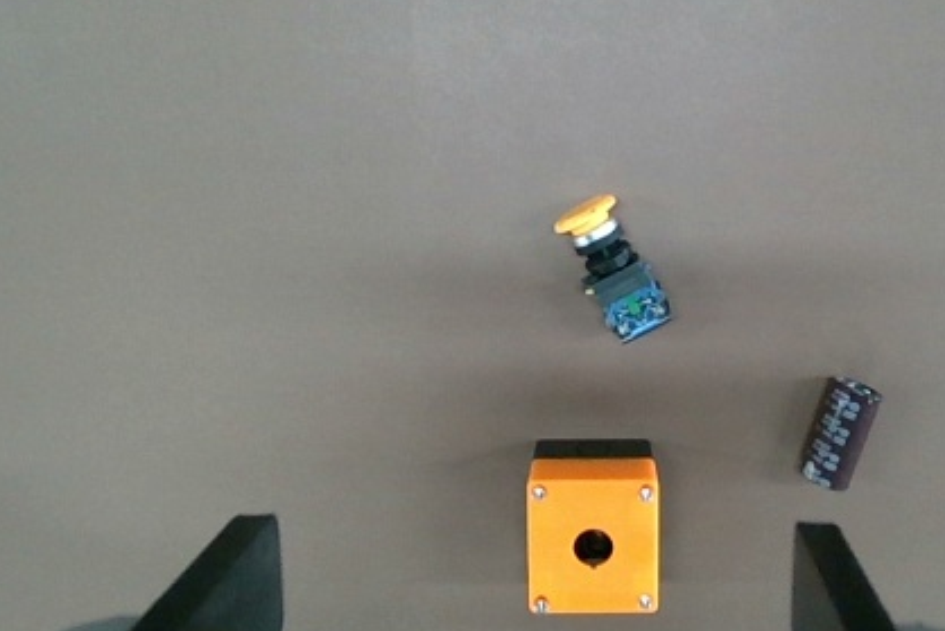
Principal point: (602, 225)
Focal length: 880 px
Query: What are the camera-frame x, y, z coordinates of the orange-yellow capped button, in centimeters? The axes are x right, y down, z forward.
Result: (0.8, 2.4, 49.8)
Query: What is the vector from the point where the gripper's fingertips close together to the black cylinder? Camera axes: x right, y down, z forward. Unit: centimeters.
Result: (14.9, 6.0, 34.7)
